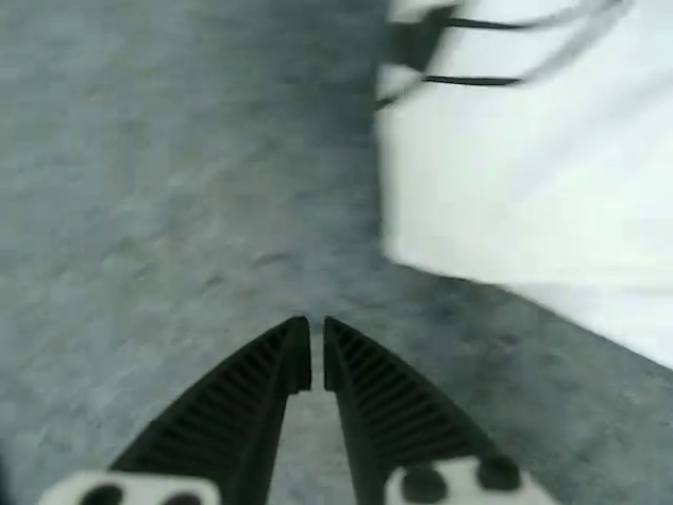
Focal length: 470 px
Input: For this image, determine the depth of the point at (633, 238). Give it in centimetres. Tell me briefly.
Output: The point at (633, 238) is at a depth of 20.9 centimetres.
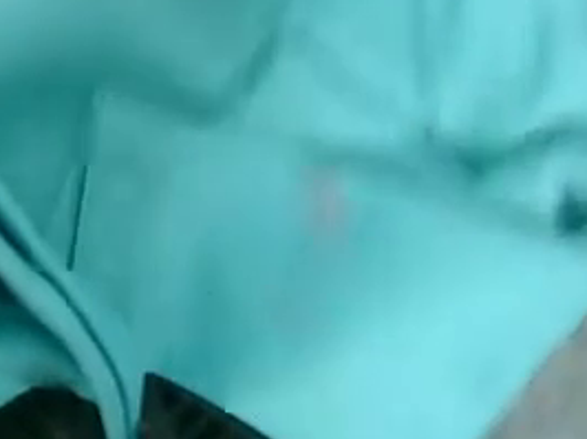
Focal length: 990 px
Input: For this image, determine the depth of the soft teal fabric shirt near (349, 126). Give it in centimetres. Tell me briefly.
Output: The soft teal fabric shirt near (349, 126) is at a depth of 17.7 centimetres.
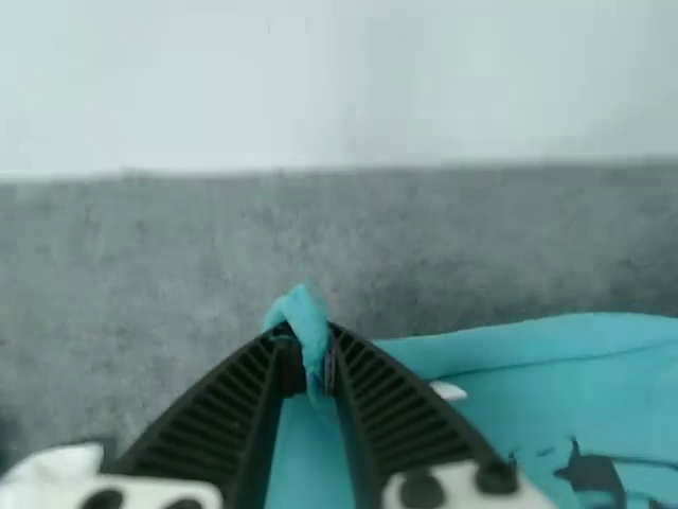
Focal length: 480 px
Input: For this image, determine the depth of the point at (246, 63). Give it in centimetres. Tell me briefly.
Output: The point at (246, 63) is at a depth of 29.4 centimetres.
